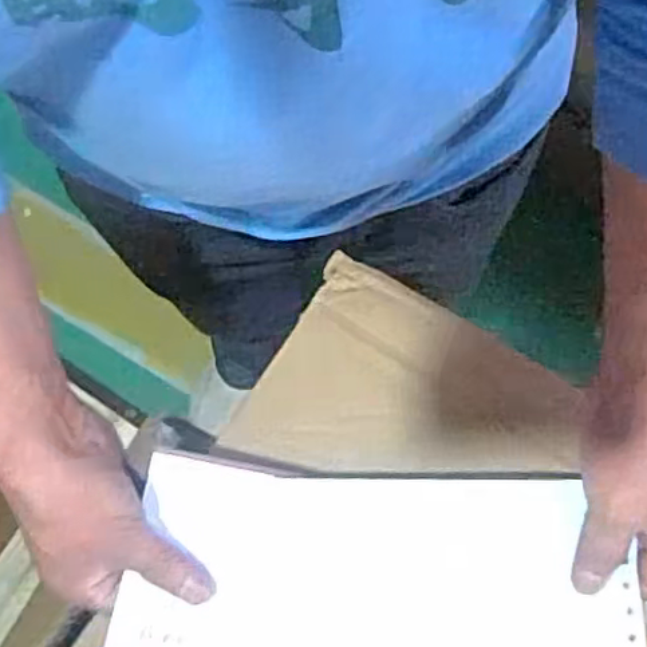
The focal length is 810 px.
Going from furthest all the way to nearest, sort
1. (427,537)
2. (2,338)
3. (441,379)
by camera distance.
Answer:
1. (441,379)
2. (427,537)
3. (2,338)

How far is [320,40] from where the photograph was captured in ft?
0.861

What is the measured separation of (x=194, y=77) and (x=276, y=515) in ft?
0.865

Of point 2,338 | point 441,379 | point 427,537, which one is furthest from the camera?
point 441,379

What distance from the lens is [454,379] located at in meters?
0.516

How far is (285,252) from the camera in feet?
2.055

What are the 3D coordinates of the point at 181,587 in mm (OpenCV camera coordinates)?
(-72, 139, 430)

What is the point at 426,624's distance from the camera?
1.450ft

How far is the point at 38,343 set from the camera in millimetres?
409

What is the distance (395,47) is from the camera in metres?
0.280

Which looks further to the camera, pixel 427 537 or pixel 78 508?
pixel 427 537

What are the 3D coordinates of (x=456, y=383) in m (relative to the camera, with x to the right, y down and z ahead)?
(0.086, 0.039, 0.514)

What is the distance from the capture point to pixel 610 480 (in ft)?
1.231

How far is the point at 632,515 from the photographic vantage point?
374mm

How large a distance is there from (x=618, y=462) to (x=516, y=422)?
0.127 m

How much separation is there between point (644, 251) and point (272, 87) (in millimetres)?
190

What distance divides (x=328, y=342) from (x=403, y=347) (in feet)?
0.161

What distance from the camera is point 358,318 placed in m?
0.534

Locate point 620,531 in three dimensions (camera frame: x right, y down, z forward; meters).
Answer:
(0.145, 0.101, 0.380)

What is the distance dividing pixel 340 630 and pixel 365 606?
18mm

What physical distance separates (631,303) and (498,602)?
180 mm

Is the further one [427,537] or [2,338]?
[427,537]
